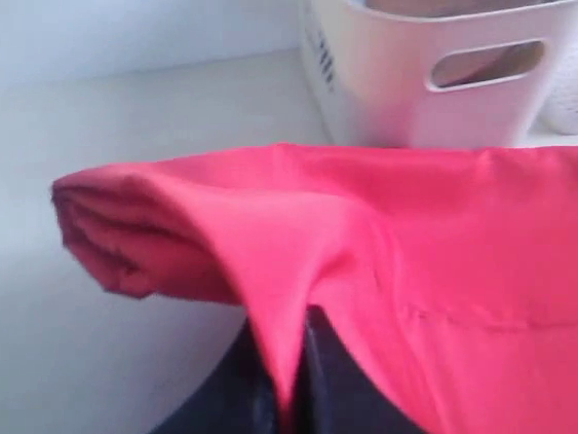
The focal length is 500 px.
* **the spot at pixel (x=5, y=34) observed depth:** 47.3 centimetres.
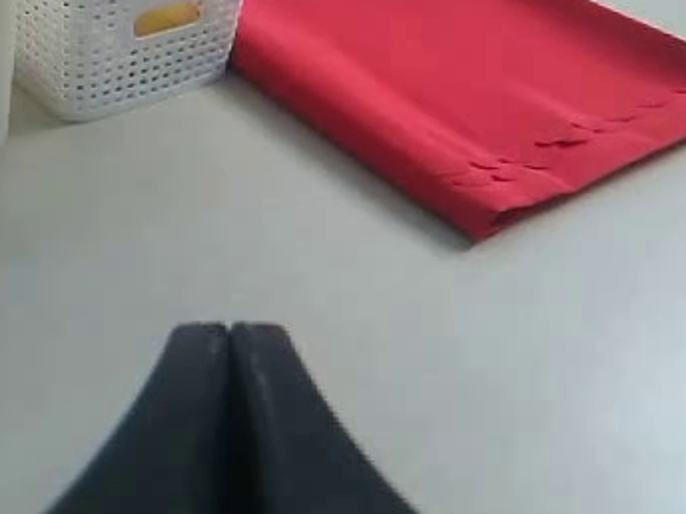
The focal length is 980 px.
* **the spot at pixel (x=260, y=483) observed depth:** 8.5 centimetres.
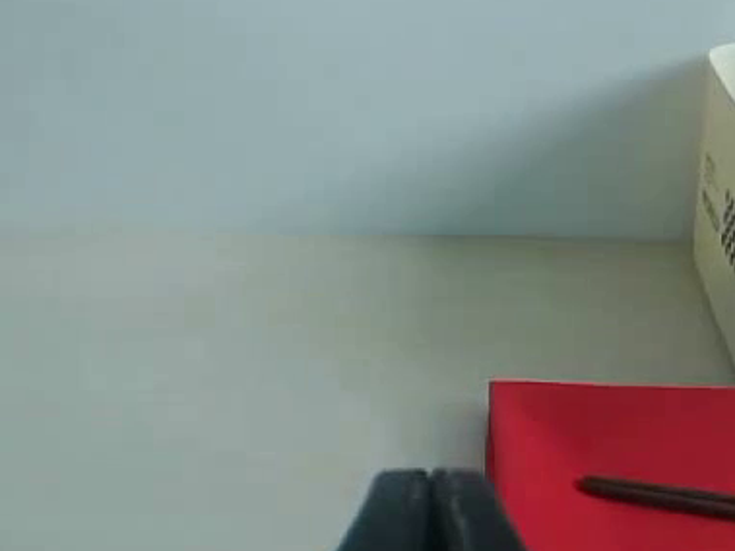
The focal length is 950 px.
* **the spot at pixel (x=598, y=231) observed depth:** 69.0 centimetres.
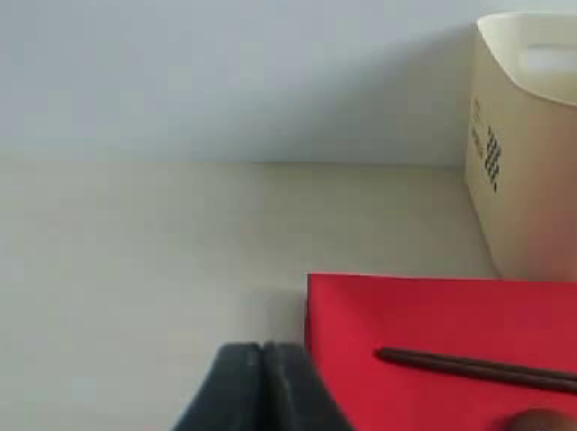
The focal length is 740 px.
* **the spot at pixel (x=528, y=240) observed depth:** 50.0 centimetres.
